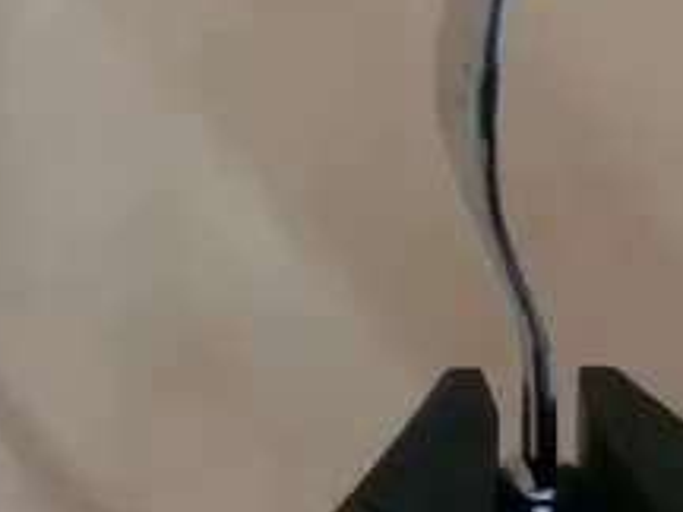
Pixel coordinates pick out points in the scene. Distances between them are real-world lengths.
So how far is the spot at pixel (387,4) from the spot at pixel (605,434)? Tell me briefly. 7.6 centimeters or so.
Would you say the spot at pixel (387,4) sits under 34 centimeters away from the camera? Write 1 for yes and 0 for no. 1
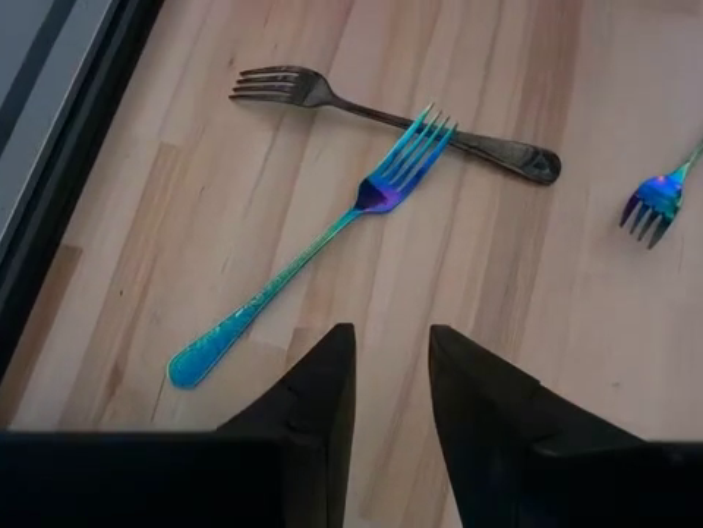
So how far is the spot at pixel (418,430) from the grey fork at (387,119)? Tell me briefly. 17.4 centimeters or so.
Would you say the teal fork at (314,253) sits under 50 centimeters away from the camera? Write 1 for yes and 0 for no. 1
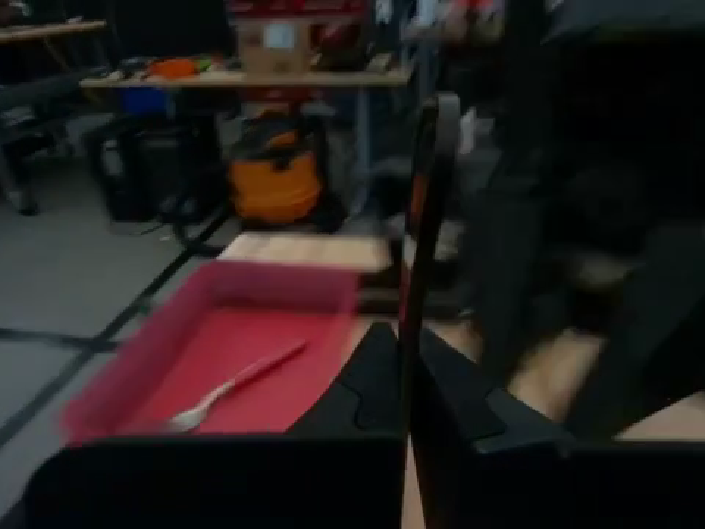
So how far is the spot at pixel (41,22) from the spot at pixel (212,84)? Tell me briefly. 189.4 centimeters or so.
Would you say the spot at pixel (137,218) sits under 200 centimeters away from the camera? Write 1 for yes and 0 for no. 0
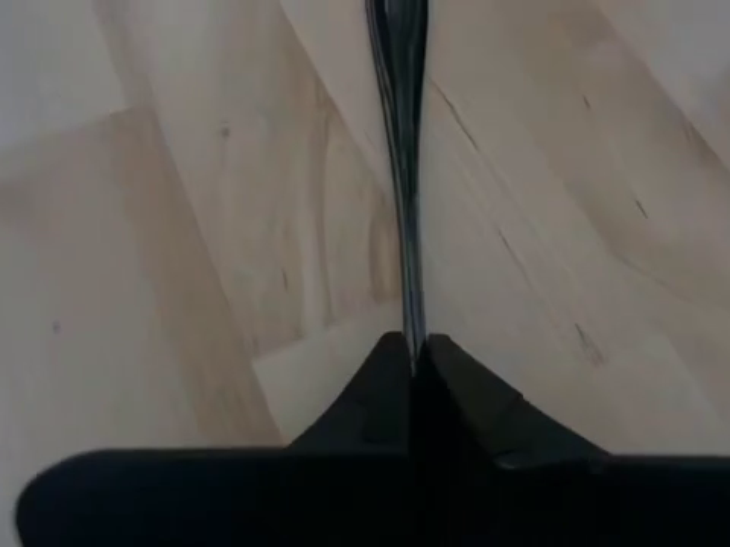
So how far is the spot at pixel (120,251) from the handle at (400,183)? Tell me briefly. 5.6 centimeters or so.
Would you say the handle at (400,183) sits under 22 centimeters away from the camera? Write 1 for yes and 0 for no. 1
